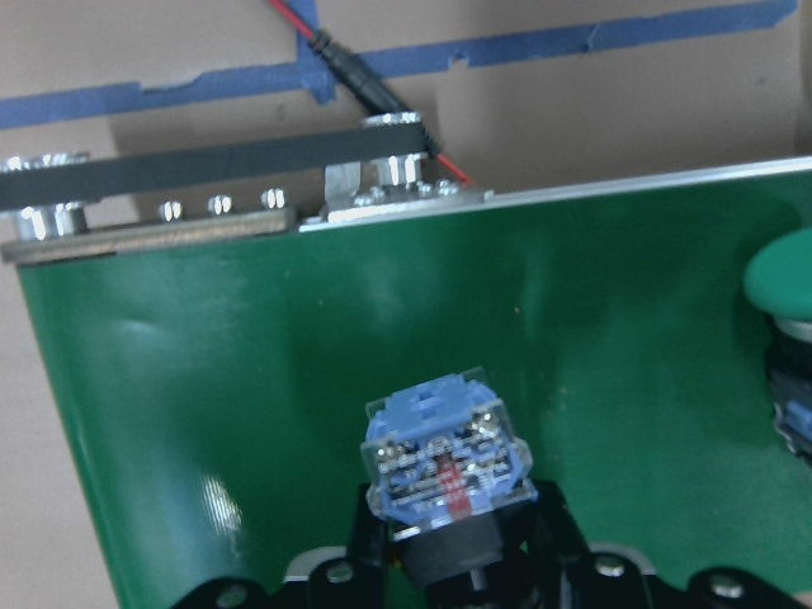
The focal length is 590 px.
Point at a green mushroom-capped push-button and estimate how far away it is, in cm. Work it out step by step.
Pixel: (779, 272)
Edges: (777, 240), (777, 316)
Apparent size = 316 - 240 = 76 px
Physical size ≈ 2.2 cm
Depth = focal length · physical size / apparent size = 590 · 2.2 / 76 = 17.1 cm
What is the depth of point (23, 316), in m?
0.232
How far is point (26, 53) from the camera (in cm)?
20.6
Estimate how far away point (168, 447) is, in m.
0.171
